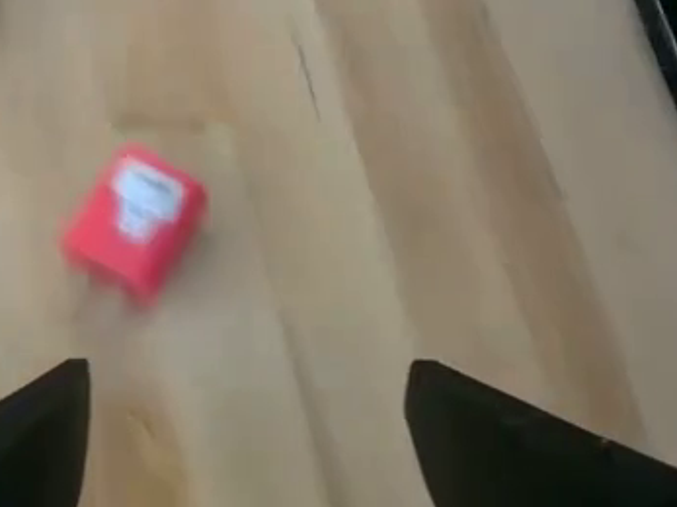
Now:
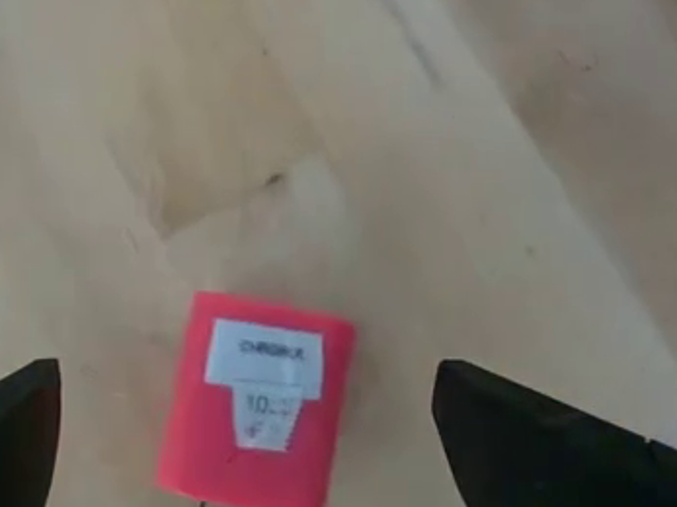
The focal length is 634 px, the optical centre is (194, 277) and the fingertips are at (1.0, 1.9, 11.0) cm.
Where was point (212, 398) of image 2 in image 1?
[111, 198]
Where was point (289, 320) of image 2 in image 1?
[170, 174]
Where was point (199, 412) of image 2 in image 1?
[102, 203]
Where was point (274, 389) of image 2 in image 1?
[148, 206]
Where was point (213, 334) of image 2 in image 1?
[124, 166]
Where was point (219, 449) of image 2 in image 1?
[105, 228]
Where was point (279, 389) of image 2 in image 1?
[151, 207]
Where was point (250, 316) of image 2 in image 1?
[148, 164]
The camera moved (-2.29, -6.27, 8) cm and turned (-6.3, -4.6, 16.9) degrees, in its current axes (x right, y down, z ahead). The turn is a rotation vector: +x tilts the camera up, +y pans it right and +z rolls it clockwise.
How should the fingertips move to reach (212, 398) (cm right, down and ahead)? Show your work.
In image 1: (111, 198)
Lens distortion: small
With the camera's turn undone = (111, 198) rotated by (6.3, 4.6, -16.9) degrees = (131, 149)
Shift in y = 149 - 398 = -249 px
Pixels from centre = 149 - 277 = -128 px
Depth = (focal length × move down - pixels from centre × move ahead) / shift = (634 × (-6.27) - (-128) × 8) / (-249) = (-3975.18 - (-1024)) / (-249) = -2951.18 / (-249) = 11.9 cm
Right of the camera = (x - centre x) × depth / focal length = (212 - 194) × 11.9 / 634 = 0.3 cm
Down from the camera = (y - centre y) × depth / focal length = (398 - 277) × 11.9 / 634 = 2.3 cm
Offset = (right, down, depth) - fingertips = (0.3, 2.3, 11.9) - (1.0, 1.9, 11.0) = (-0.7, 0.4, 0.9) cm
Would the fingertips close on that exact spot? maybe
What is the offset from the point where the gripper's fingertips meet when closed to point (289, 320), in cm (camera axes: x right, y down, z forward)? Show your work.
In image 1: (170, 174)
Lens distortion: small
With the camera's turn undone = (170, 174) rotated by (6.3, 4.6, -16.9) degrees = (180, 106)
Shift in y = 106 - 320 = -214 px
Pixels from centre = 106 - 277 = -171 px
Depth = (focal length × move down - pixels from centre × move ahead) / shift = (634 × (-6.27) - (-171) × 8) / (-214) = (-3975.18 - (-1368)) / (-214) = -2607.18 / (-214) = 12.2 cm
Right of the camera = (x - centre x) × depth / focal length = (289 - 194) × 12.2 / 634 = 1.8 cm
Down from the camera = (y - centre y) × depth / focal length = (320 - 277) × 12.2 / 634 = 0.8 cm
Offset = (right, down, depth) - fingertips = (1.8, 0.8, 12.2) - (1.0, 1.9, 11.0) = (0.8, -1.1, 1.2) cm
Would the fingertips close on that exact spot? no
